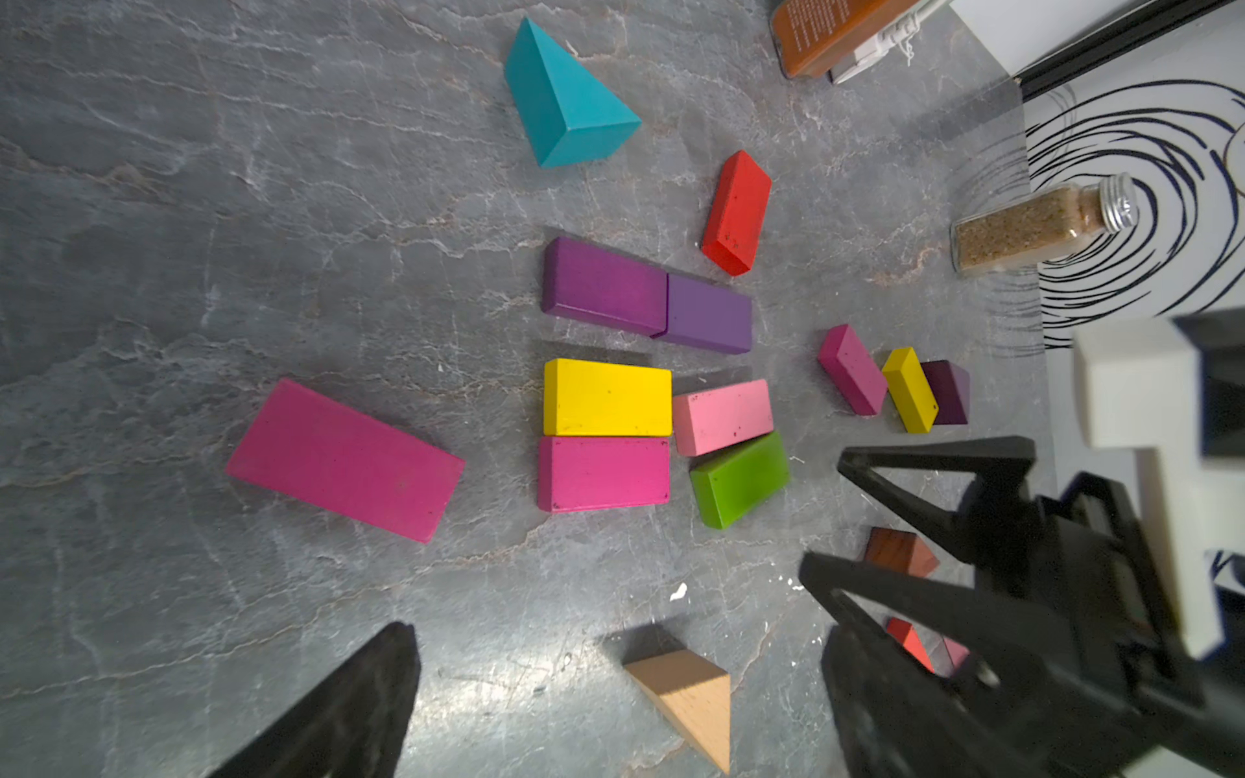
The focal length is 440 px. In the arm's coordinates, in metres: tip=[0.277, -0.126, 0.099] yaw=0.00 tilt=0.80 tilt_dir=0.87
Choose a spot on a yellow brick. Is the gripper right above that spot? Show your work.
Yellow brick: at (611, 400)
Going straight down, the gripper lands at: (488, 553)
Error right in the image ≈ 0.048 m
Error up in the image ≈ 0.058 m
Image right, in the arm's axes = (cos(yaw), sin(yaw)) = (cos(0.00), sin(0.00)) = (1.000, 0.000)
Image up, in the arm's axes = (-sin(yaw), cos(yaw)) = (0.000, 1.000)
Move = error right × image right + error up × image up = 0.048 × (1.000, 0.000) + 0.058 × (0.000, 1.000) = (0.048, 0.058) m
New position = tip + move = (0.277, -0.126) + (0.048, 0.058) = (0.325, -0.068) m
Length of the move = √(0.048² + 0.058²) = 0.075 m
Lined up (within 0.02 m)? 0.075 ≥ 0.02, so no
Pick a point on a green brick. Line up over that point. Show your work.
Green brick: at (741, 479)
Going straight down, the gripper lands at: (488, 553)
Error right in the image ≈ 0.128 m
Error up in the image ≈ 0.023 m
Image right, in the arm's axes = (cos(yaw), sin(yaw)) = (cos(0.00), sin(0.00)) = (1.000, 0.000)
Image up, in the arm's axes = (-sin(yaw), cos(yaw)) = (0.000, 1.000)
Move = error right × image right + error up × image up = 0.128 × (1.000, 0.000) + 0.023 × (0.000, 1.000) = (0.128, 0.023) m
New position = tip + move = (0.277, -0.126) + (0.128, 0.023) = (0.405, -0.103) m
Length of the move = √(0.128² + 0.023²) = 0.130 m
Lined up before moving (within 0.02 m)? 0.130 ≥ 0.02, so no
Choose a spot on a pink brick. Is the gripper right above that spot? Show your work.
Pink brick: at (723, 417)
Going straight down, the gripper lands at: (488, 553)
Error right in the image ≈ 0.116 m
Error up in the image ≈ 0.053 m
Image right, in the arm's axes = (cos(yaw), sin(yaw)) = (cos(0.00), sin(0.00)) = (1.000, 0.000)
Image up, in the arm's axes = (-sin(yaw), cos(yaw)) = (0.000, 1.000)
Move = error right × image right + error up × image up = 0.116 × (1.000, 0.000) + 0.053 × (0.000, 1.000) = (0.116, 0.053) m
New position = tip + move = (0.277, -0.126) + (0.116, 0.053) = (0.393, -0.073) m
Length of the move = √(0.116² + 0.053²) = 0.128 m
Lined up (within 0.02 m)? 0.128 ≥ 0.02, so no
